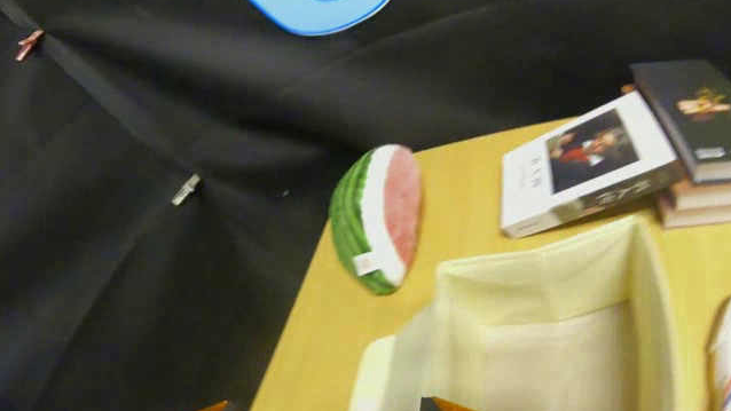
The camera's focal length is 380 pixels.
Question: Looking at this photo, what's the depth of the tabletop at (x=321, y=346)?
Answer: 59.5 cm

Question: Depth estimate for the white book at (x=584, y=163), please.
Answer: 45.2 cm

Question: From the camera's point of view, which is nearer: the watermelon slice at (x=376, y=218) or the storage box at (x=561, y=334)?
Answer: the storage box

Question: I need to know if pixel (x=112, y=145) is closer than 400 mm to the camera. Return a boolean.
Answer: false

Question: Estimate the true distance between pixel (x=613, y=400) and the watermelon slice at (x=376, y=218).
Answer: 44.0 cm

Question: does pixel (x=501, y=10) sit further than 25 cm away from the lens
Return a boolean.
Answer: true

